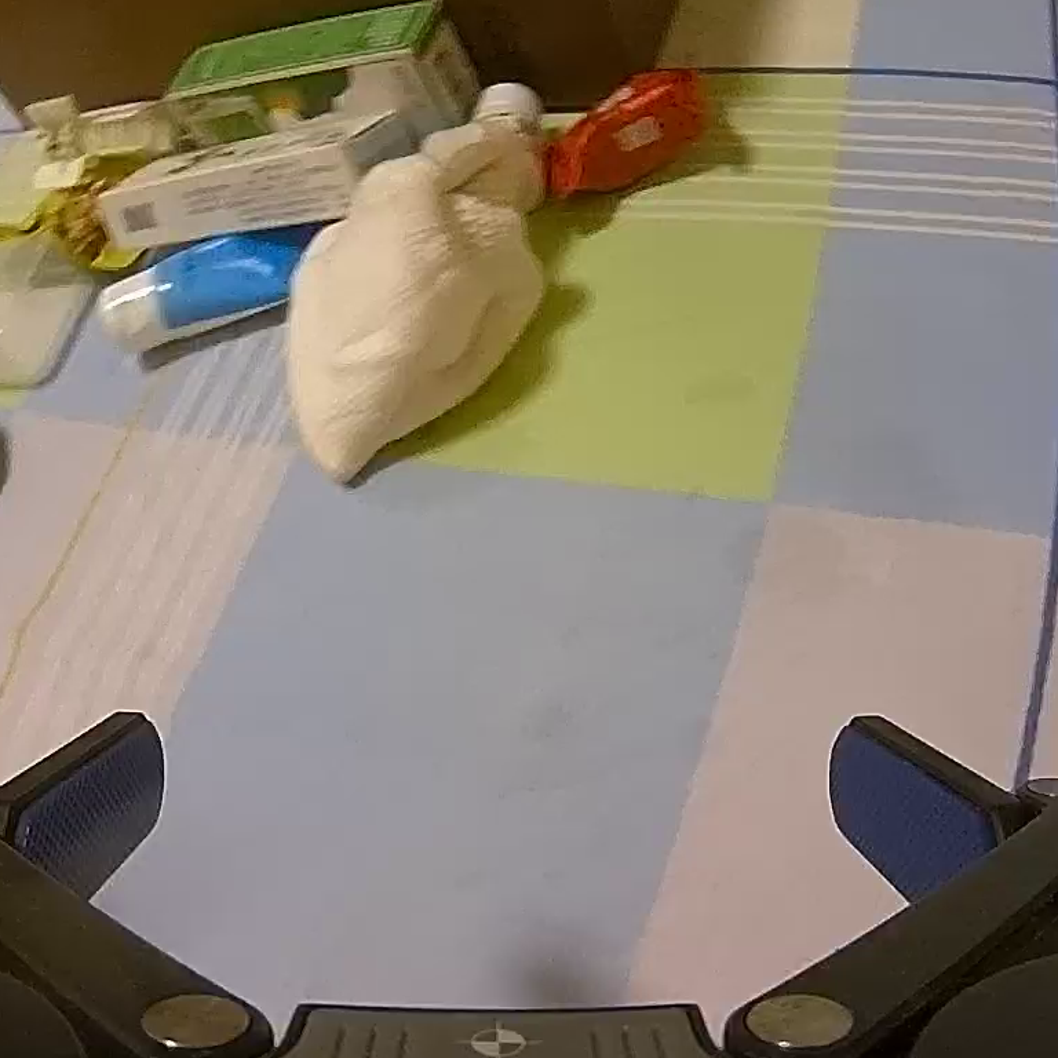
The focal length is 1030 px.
The width of the white pouch seen at <411, 305> is three inches.
Of the small bottle seen at <510, 105> and the white pouch seen at <411, 305>, the camera is farther from the small bottle.
Along the camera's viewing axis, the red packet seen at <624, 132> is twelve inches out.
